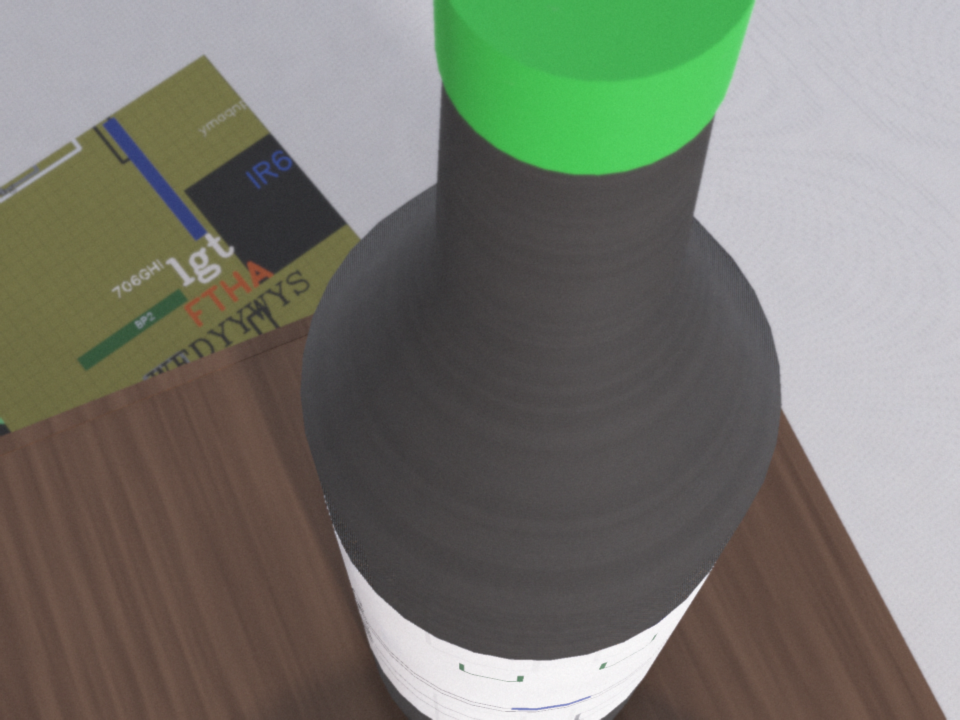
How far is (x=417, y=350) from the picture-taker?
0.207m

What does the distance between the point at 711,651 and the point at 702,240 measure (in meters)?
0.228

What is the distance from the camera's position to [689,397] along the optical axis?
21.1 centimetres

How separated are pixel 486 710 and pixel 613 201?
0.627ft

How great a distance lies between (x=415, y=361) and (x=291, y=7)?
2.095m

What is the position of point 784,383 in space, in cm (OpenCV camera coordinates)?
(39.5, 3.0, 202.9)

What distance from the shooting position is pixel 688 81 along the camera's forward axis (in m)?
0.139

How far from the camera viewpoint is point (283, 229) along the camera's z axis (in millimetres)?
1132

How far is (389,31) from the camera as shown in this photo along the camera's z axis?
2.213 m

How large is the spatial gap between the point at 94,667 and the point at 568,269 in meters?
0.284

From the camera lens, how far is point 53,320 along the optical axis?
1105mm

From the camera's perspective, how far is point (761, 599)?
0.423 meters

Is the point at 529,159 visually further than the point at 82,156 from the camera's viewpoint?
No

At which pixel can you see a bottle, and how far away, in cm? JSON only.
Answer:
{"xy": [545, 366], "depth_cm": 19.5}

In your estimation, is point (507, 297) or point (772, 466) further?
point (772, 466)

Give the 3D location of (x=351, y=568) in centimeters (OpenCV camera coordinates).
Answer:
(-2.3, 3.8, 28.3)

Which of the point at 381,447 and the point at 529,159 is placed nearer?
the point at 529,159

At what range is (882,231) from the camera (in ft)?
6.915
